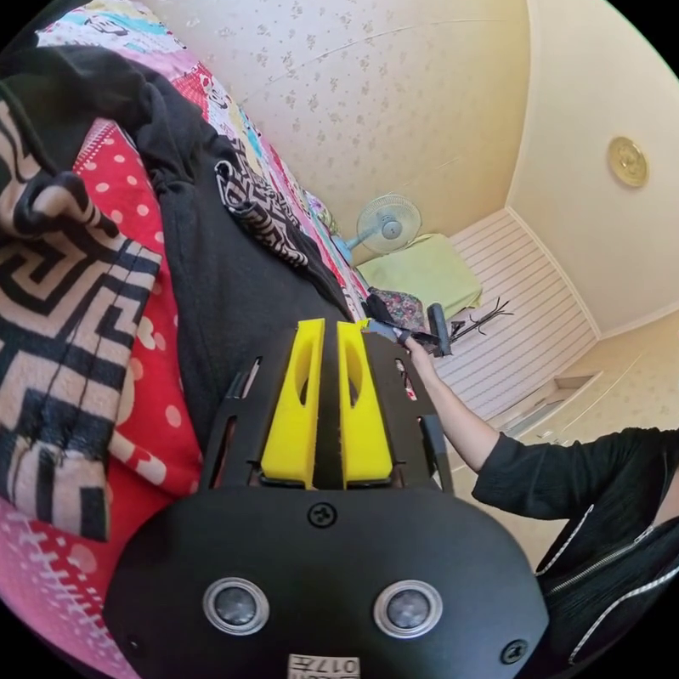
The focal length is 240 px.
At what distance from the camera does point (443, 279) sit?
2515 millimetres

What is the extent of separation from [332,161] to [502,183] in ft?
7.59

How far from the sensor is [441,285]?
250.2cm

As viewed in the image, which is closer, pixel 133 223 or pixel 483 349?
pixel 133 223

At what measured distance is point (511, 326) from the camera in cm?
249.5

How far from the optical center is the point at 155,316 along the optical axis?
0.279ft

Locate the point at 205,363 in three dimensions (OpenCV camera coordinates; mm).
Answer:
(-62, 11, 100)

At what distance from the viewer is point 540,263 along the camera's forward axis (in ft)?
7.99

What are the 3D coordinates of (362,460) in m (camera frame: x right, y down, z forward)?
(0.007, 0.036, 0.066)

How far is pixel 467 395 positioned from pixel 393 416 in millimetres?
2954

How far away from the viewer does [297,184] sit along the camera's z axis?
4.620 feet

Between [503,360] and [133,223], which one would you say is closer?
[133,223]

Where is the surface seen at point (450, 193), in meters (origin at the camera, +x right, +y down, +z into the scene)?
(1.214, -1.551, 2.133)

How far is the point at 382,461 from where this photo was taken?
0.216ft

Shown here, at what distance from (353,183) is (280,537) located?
2098mm

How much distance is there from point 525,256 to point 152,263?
368.2 centimetres

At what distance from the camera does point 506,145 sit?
5.347ft

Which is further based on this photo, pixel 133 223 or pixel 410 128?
pixel 410 128

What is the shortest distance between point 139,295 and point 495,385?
10.206ft

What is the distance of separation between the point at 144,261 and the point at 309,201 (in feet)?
5.52

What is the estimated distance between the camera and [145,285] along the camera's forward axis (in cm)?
7.9

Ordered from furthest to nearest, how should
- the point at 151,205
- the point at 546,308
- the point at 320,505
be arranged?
the point at 546,308
the point at 151,205
the point at 320,505

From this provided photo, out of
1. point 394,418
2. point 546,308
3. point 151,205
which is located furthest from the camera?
point 546,308
